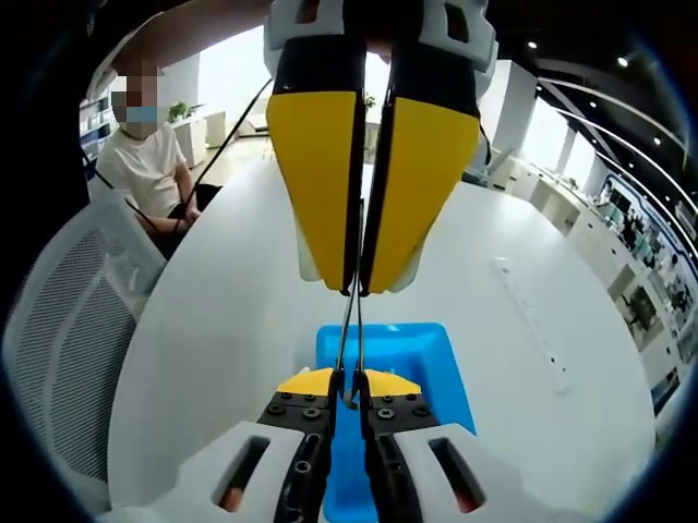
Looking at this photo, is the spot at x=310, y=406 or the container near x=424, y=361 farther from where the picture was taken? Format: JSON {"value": "container near x=424, y=361"}
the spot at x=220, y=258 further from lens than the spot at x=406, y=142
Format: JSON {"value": true}
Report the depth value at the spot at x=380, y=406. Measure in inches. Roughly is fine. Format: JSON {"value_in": 3}
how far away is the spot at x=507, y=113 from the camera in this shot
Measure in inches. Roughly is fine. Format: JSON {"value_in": 99}
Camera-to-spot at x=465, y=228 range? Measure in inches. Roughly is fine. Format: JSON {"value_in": 19}
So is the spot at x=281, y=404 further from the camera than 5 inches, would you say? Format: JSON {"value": false}
